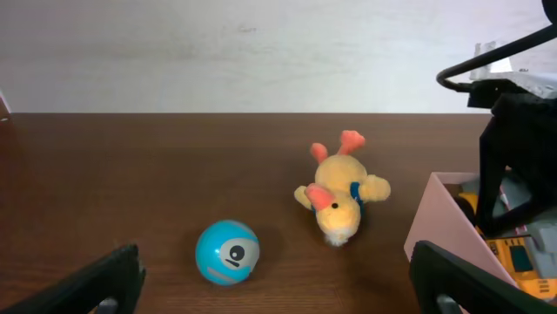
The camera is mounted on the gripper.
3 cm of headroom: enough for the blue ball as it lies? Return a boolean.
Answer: False
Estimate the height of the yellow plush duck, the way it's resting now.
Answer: 7.2 cm
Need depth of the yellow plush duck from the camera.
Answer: 32.0 cm
